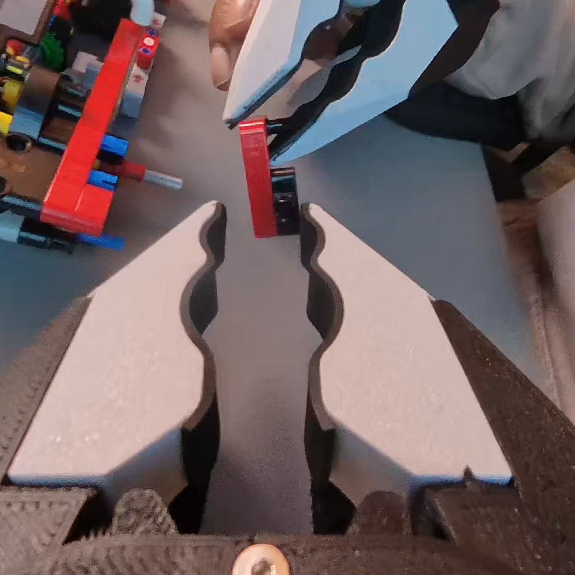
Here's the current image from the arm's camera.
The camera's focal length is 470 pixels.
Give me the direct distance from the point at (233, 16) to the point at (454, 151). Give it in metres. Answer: 0.223 metres
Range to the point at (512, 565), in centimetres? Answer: 5.9 centimetres
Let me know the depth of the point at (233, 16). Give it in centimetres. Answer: 15.8 centimetres
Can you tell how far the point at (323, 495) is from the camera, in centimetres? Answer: 16.7 centimetres
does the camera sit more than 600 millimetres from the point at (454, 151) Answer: no
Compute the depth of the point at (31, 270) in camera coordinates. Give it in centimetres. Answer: 15.8 centimetres
